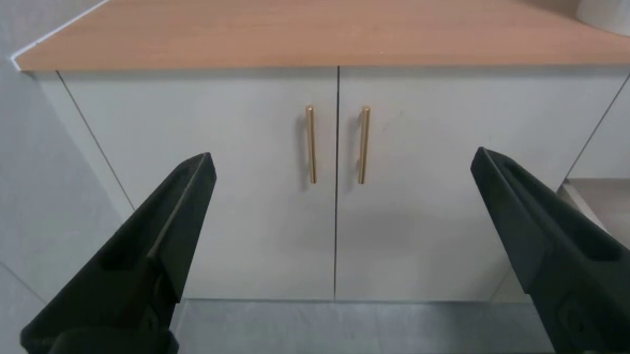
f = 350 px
**What's the camera's distance to the spot at (x=485, y=95)? [cm]**
47.1cm

**Work out how far the spot at (x=170, y=35) is from the spot at (x=424, y=335). [cm]**
91.4cm

**Compute the depth of the spot at (x=170, y=35) in camera coordinates. [cm]**
47.5cm

**distance camera the spot at (x=406, y=65)
[cm]**
42.7cm

**Depth to the spot at (x=346, y=95), please. [cm]**
47.3cm

**For the spot at (x=424, y=335) and the spot at (x=486, y=102), how much farther from the camera is the first? [cm]**
44.2cm

**How far into the scene is the spot at (x=15, y=218), counting from the camera? [cm]**
44.5cm

**need distance the spot at (x=406, y=65) to the spot at (x=15, y=218)
[cm]**
53.9cm

